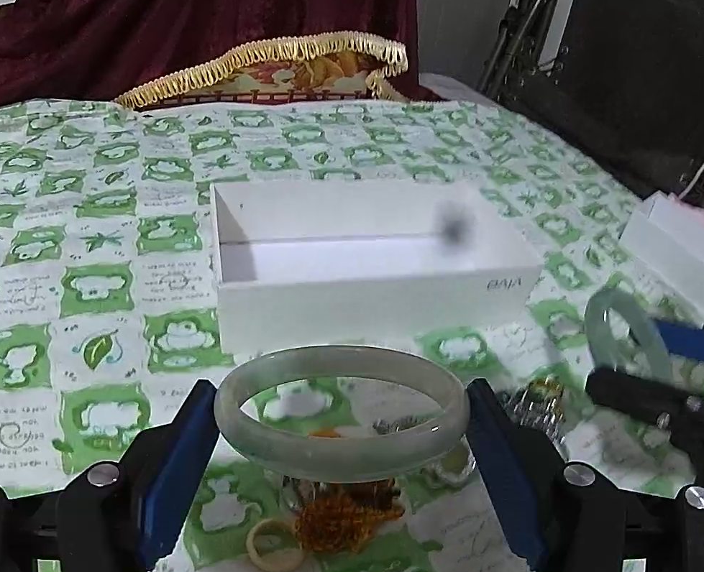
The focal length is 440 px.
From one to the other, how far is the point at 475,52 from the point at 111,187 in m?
0.909

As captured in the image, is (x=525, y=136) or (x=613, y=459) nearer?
(x=613, y=459)

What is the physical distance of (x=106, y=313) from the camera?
0.215m

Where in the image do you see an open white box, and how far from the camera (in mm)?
(378, 303), 219 mm

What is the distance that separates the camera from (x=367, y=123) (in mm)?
484

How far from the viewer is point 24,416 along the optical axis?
0.156 m

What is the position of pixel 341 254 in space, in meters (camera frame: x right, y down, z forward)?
(-0.007, -0.021, 0.292)

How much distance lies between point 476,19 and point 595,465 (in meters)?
0.981

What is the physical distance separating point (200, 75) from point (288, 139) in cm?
13.8

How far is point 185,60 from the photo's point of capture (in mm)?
426

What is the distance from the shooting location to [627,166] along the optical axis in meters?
0.607

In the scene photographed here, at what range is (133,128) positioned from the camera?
39.3cm

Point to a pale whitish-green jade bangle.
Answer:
(341, 465)

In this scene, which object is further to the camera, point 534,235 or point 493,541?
point 534,235

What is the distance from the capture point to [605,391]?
0.158m

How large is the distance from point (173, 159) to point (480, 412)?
34.9cm

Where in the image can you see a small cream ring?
[273,547]

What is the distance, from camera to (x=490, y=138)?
1.775 feet

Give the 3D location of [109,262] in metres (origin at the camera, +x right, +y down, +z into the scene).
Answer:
(-0.150, -0.014, 0.244)

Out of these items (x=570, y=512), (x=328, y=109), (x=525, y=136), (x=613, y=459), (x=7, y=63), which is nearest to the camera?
(x=570, y=512)
